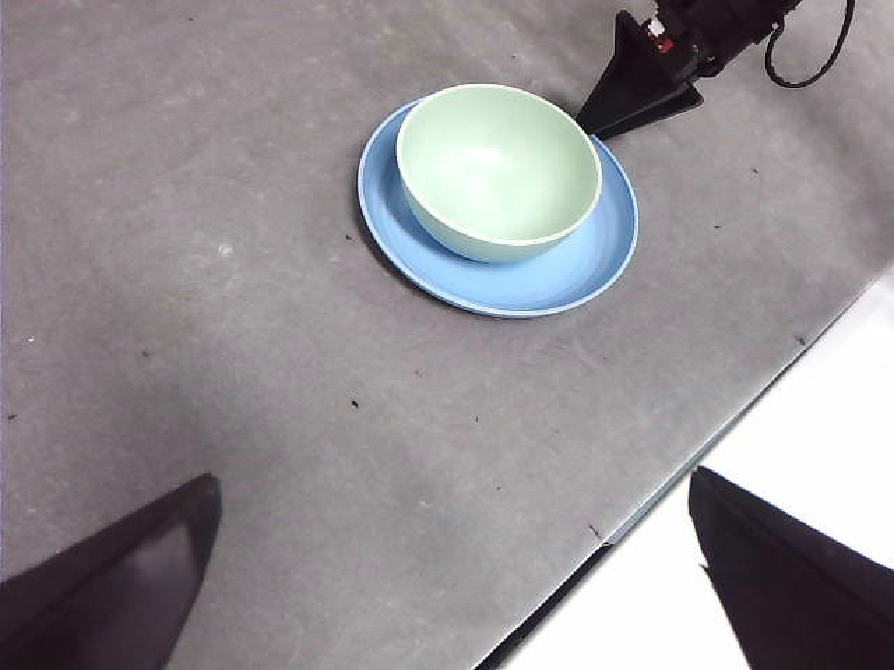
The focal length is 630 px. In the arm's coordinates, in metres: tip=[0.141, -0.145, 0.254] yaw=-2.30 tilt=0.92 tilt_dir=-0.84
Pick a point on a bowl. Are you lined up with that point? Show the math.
Bowl: at (497, 168)
Where the gripper would land, going straight down: (396, 638)
Error right in the image: about 0.062 m
Error up in the image: about 0.322 m
Image right, in the arm's axes = (cos(yaw), sin(yaw)) = (cos(-2.30), sin(-2.30)) = (-0.666, -0.746)
Image up, in the arm's axes = (-sin(yaw), cos(yaw)) = (0.746, -0.666)
Move = error right * image right + error up * image up = 0.062 * (-0.666, -0.746) + 0.322 * (0.746, -0.666) = (0.199, -0.261) m
Target = tip + move = (0.141, -0.145) + (0.199, -0.261) = (0.340, -0.406) m
Distance to move = sqrt(0.199^2 + (-0.261)^2) = 0.328 m
Lined up (within 0.02 m)? 0.328 >= 0.02, so no
